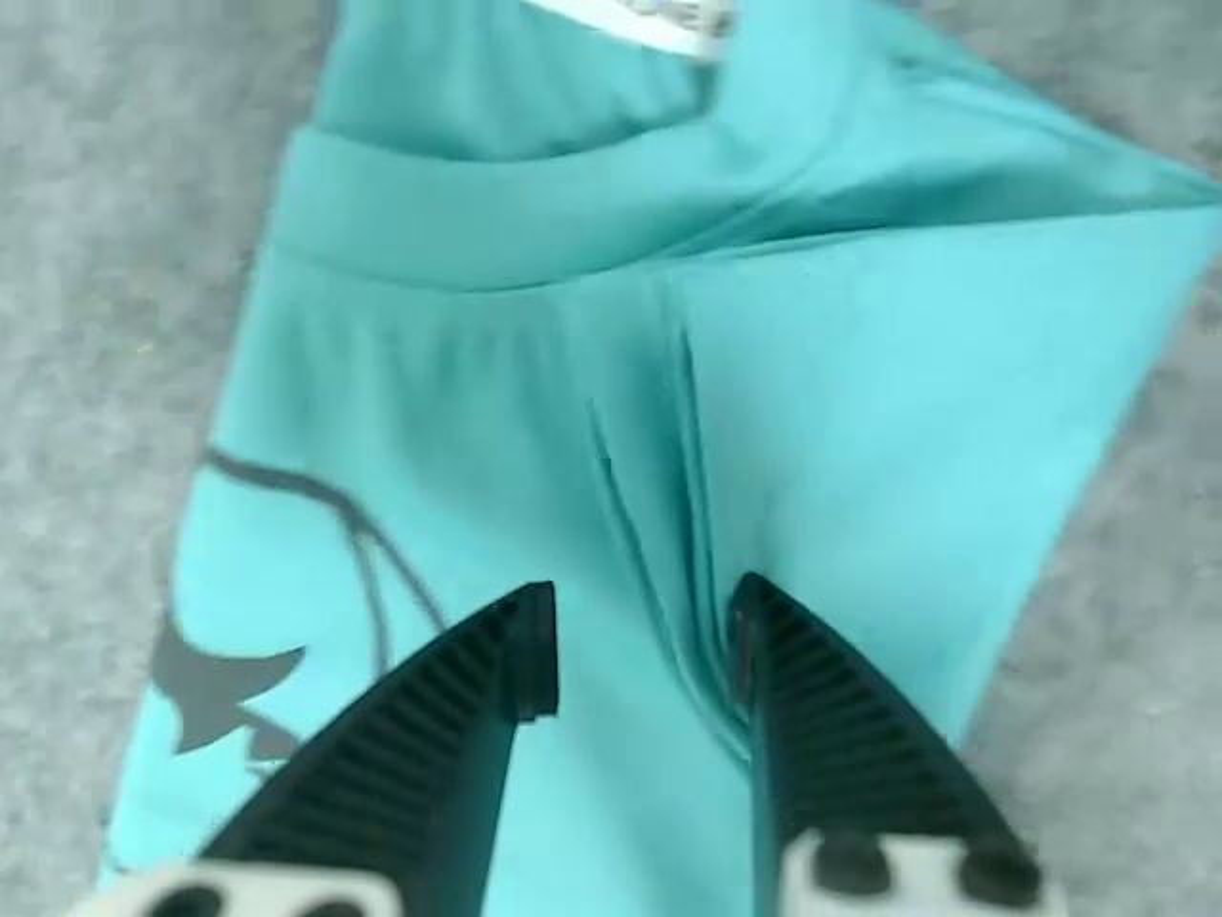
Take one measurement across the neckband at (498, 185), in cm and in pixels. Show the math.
True size ≈ 9.7 cm
Opposite edges: (281, 248), (850, 85)
Apparent size = √((850 − 281)² + (248 − 85)²) = 592 px
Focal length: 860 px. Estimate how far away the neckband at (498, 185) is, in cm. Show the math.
Distance from the camera = focal length × true size / apparent size = 860 × 9.7 / 592 = 14.1 cm
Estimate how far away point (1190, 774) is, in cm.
14.8
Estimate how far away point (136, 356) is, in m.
0.165
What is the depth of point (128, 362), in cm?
16.5
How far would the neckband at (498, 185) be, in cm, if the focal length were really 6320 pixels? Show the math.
Distance from the camera = focal length × true size / apparent size = 6320 × 9.7 / 592 = 103.6 cm
